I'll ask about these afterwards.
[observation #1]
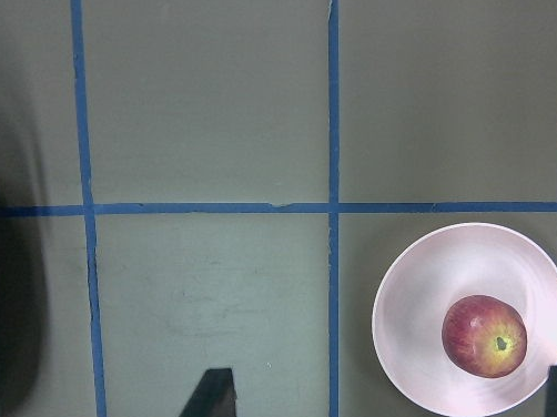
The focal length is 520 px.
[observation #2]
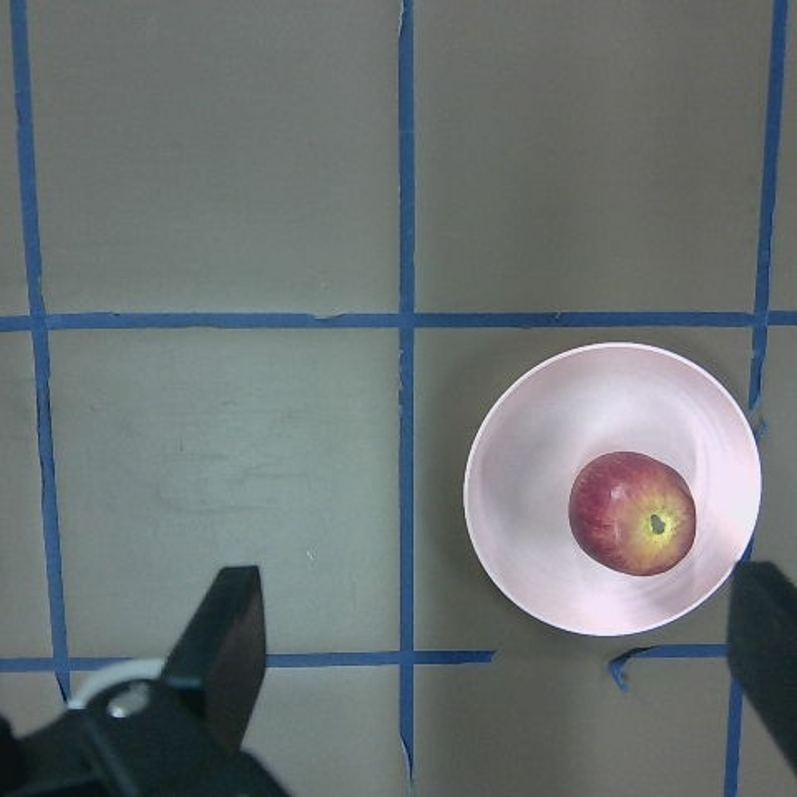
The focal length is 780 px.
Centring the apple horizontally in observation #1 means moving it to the left.
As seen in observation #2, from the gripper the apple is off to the right.
